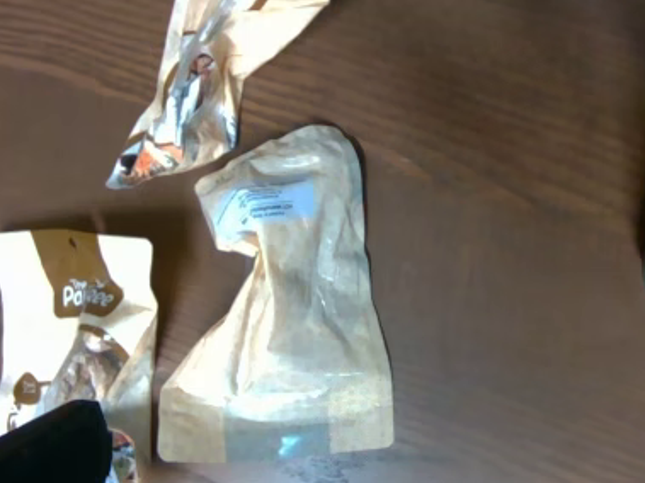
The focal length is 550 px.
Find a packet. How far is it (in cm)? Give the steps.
Pixel: (274, 393)
Opposite edges: (258, 148), (277, 455)
Span in the image = √((277 − 258)² + (455 − 148)²) = 308 px
Actual span ≈ 20.6 cm
Distance from the camera = focal length × actual span ÷ span in the image = 550 × 20.6 ÷ 308 = 36.8 cm
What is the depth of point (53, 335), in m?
0.396
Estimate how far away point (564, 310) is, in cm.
38.4
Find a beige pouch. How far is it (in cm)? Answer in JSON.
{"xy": [79, 300], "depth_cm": 38.9}
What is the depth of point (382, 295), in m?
0.392
